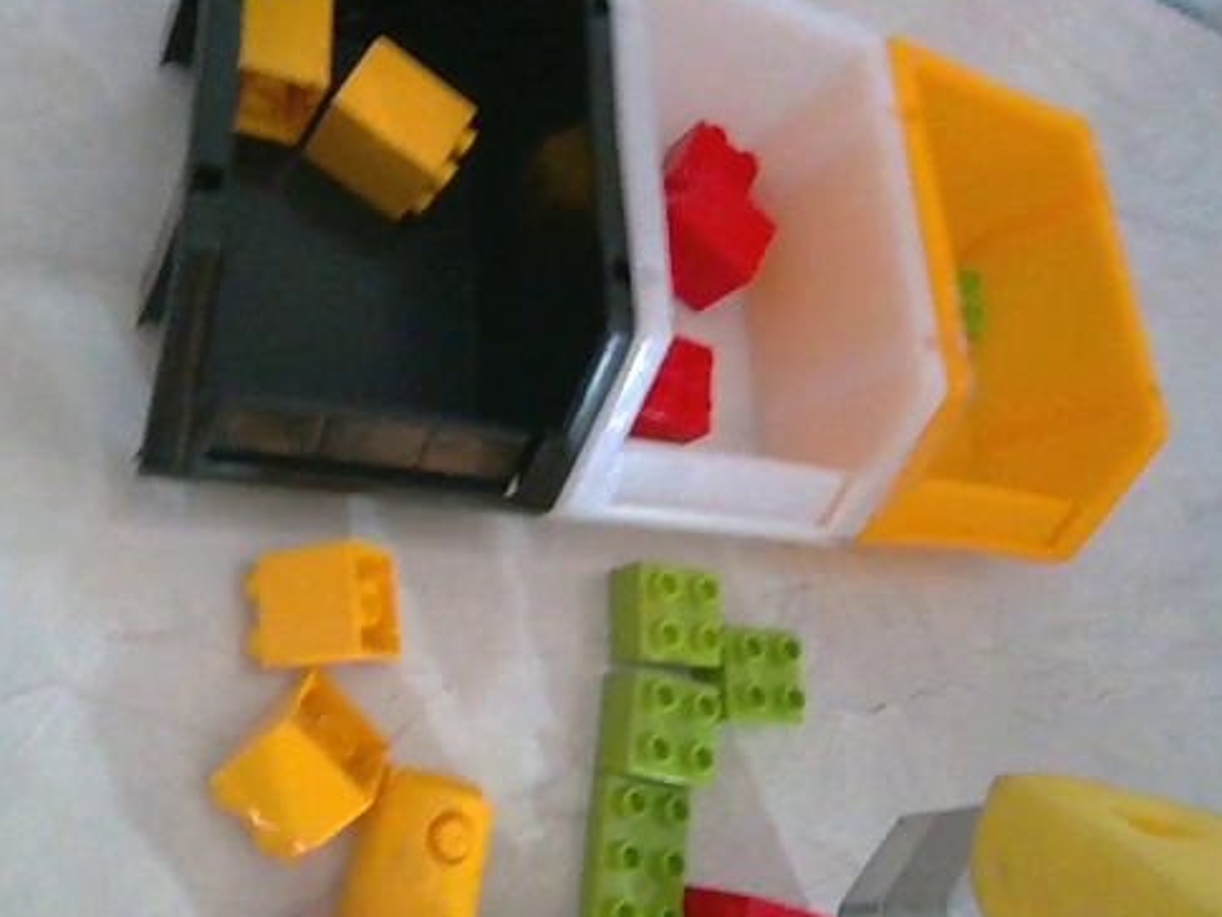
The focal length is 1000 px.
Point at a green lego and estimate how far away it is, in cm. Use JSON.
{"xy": [629, 913], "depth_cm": 29.3}
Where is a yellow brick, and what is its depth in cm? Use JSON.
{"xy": [306, 774], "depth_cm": 24.7}
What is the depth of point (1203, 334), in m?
0.562
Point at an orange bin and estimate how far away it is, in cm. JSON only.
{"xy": [1046, 428], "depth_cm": 40.5}
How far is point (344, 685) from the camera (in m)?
0.286
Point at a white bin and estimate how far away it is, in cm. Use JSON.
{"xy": [826, 375], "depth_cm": 35.4}
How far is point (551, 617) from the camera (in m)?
0.322
